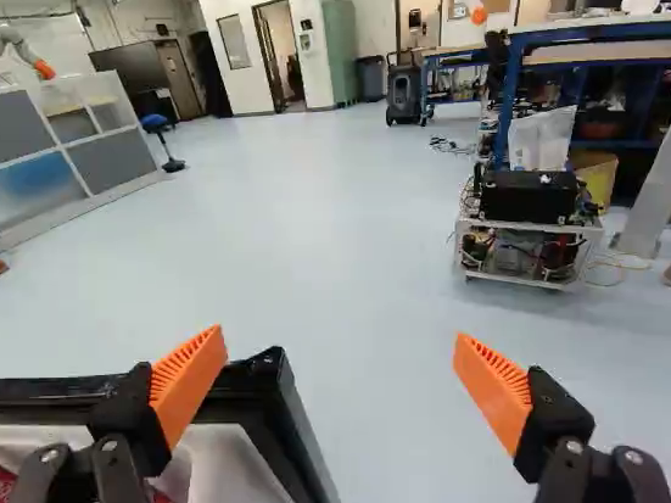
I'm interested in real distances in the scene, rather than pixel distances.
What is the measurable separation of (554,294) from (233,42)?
8858mm

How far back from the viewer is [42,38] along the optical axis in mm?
6608

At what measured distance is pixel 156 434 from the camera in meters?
0.111

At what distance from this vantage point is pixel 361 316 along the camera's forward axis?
4.481 feet

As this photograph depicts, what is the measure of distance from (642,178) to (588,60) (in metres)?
0.852

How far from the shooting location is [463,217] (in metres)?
1.277

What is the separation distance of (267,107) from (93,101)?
17.345 feet

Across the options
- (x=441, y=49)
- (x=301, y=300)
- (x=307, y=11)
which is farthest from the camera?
(x=307, y=11)

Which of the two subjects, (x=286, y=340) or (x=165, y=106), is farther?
(x=165, y=106)

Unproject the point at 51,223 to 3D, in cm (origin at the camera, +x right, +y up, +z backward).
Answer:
(-288.3, 27.8, -300.7)

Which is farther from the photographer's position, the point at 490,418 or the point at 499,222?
the point at 499,222

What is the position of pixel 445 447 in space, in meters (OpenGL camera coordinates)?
(0.333, -0.596, -0.828)

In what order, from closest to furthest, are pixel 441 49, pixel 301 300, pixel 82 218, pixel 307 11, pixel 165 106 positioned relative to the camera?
pixel 301 300
pixel 82 218
pixel 441 49
pixel 307 11
pixel 165 106

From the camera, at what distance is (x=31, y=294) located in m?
1.979

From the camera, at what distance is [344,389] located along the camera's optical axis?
1.048m

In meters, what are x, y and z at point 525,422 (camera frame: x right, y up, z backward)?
(0.075, -0.067, -0.107)

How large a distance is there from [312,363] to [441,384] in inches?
19.77

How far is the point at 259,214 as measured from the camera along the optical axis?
8.377 ft

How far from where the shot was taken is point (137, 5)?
781.8 cm

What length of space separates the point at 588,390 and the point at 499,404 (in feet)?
3.852

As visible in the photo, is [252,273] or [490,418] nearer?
[490,418]

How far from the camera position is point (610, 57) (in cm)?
143.9

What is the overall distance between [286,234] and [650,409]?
2020mm
